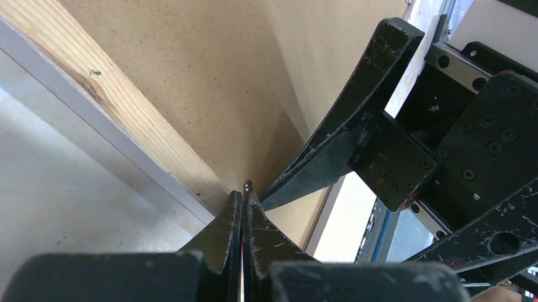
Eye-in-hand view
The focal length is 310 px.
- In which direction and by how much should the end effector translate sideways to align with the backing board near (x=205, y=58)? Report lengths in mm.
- 17mm left
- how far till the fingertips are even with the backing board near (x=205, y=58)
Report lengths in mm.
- 46mm
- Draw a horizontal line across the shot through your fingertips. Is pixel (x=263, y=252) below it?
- yes
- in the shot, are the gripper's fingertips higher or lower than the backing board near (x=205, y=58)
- lower
